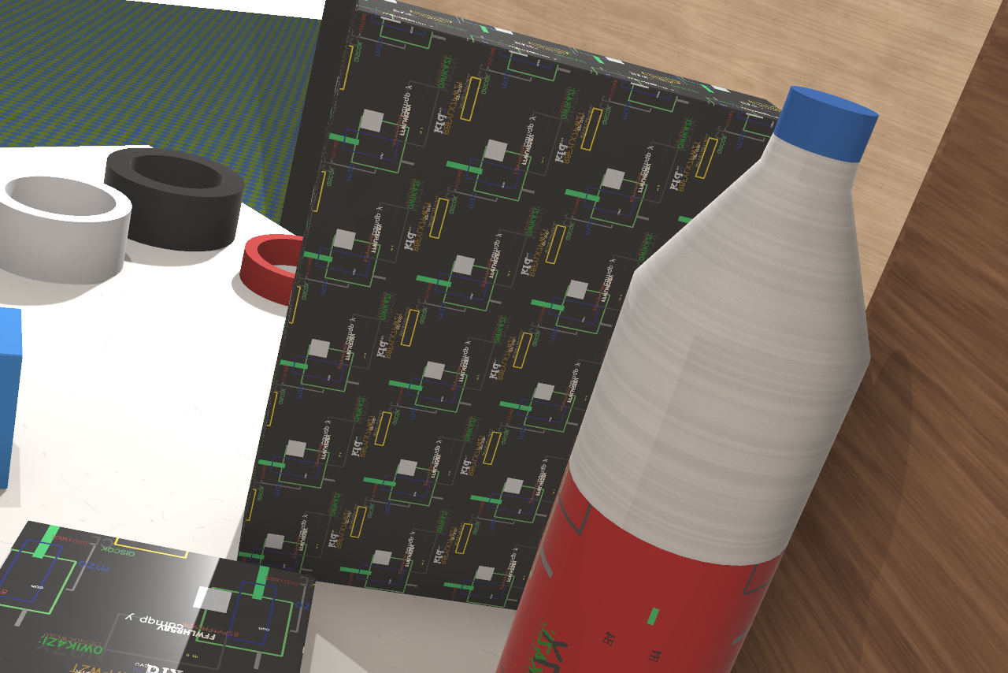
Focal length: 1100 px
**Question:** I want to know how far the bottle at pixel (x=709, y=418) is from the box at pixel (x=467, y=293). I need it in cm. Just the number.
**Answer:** 17.1

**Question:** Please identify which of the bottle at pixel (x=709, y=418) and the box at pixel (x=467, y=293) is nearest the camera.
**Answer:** bottle

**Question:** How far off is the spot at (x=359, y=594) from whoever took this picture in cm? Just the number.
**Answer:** 56.3

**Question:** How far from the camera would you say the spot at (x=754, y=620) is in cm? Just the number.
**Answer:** 43.9

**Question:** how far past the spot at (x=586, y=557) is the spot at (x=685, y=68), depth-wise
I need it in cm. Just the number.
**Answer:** 68.4

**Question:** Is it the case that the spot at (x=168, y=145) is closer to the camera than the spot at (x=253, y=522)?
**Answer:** Nope.

